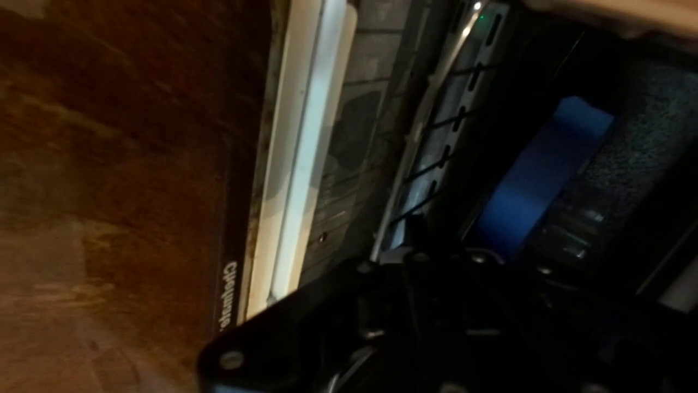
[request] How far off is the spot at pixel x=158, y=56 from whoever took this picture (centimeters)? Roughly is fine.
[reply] about 12 centimeters
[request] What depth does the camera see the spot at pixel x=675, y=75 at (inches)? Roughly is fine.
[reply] about 10 inches
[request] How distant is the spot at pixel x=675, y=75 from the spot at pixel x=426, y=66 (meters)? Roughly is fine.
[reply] about 0.18 meters
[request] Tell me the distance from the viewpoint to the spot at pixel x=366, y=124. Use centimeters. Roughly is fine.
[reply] about 19 centimeters
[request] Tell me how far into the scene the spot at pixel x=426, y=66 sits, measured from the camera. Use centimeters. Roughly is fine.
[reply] about 19 centimeters
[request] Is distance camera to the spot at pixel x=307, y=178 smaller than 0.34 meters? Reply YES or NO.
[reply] YES
